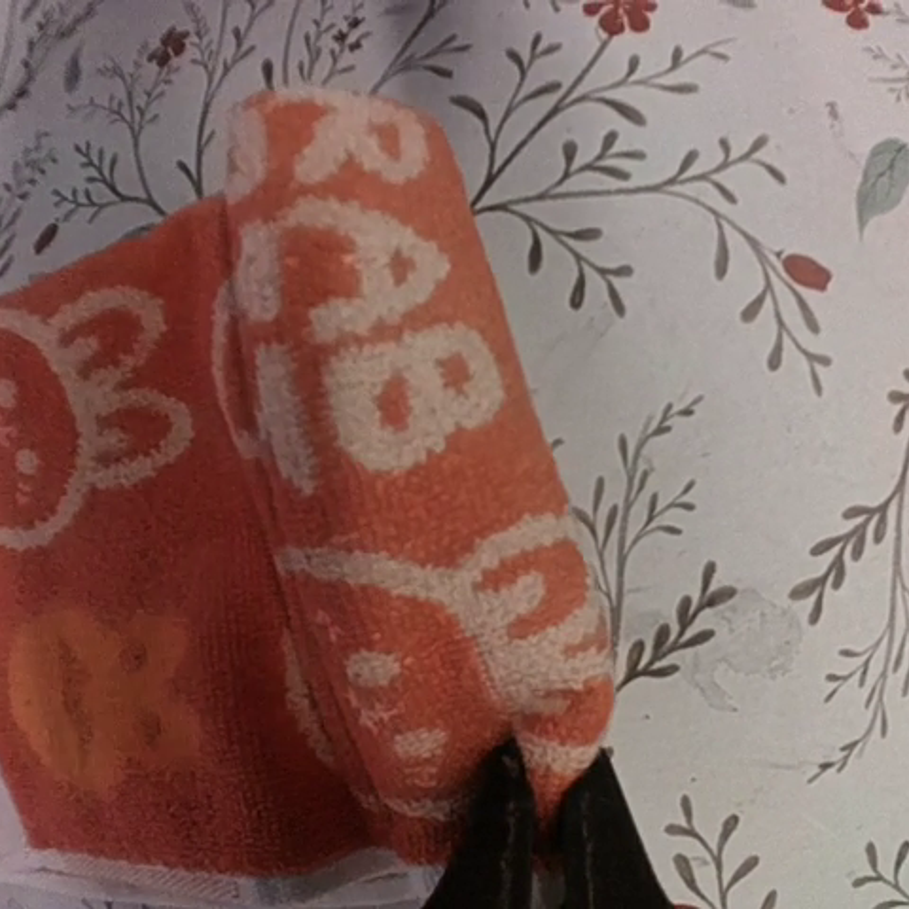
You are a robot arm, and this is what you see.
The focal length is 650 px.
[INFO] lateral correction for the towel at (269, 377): left
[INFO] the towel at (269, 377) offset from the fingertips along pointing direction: 0.7 centimetres
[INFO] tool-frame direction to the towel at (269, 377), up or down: up
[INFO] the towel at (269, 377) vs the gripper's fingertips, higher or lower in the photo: higher
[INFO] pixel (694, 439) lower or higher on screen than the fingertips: higher
